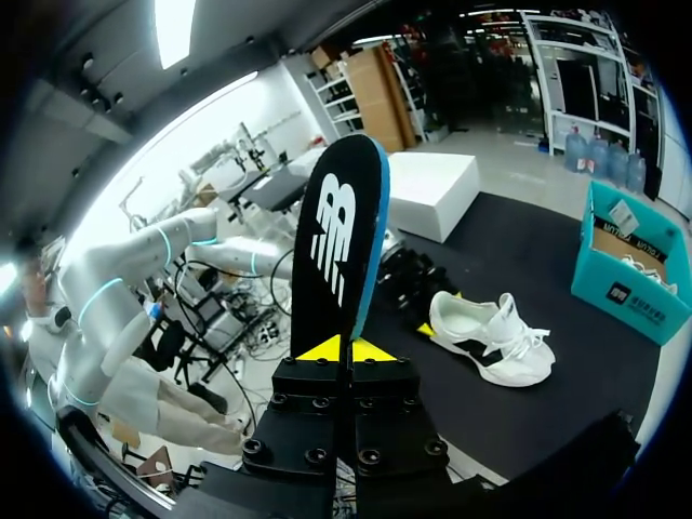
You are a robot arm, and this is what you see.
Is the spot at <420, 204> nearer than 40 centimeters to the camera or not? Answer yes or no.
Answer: no
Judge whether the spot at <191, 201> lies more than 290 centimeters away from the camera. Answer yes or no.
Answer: no
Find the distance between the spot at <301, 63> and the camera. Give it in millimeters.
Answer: 3717 millimeters
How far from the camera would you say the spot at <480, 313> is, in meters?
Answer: 0.380 meters
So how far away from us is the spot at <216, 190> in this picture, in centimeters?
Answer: 370.4 centimeters
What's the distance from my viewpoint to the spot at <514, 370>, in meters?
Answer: 0.288 meters
